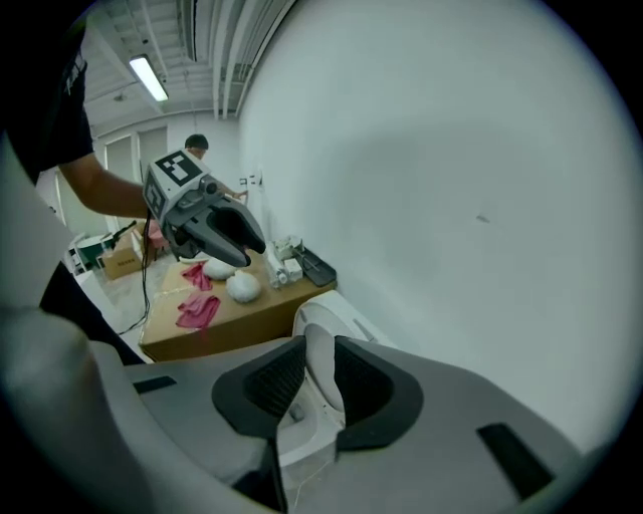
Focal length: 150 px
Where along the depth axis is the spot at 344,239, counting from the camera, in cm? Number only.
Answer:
58.4
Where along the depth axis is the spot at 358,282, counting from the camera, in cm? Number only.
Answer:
56.6
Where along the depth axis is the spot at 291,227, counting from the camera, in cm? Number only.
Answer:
99.9
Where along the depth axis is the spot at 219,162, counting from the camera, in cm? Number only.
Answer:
268.4
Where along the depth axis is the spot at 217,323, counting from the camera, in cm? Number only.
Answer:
43.5
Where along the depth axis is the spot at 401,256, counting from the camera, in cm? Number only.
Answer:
38.9
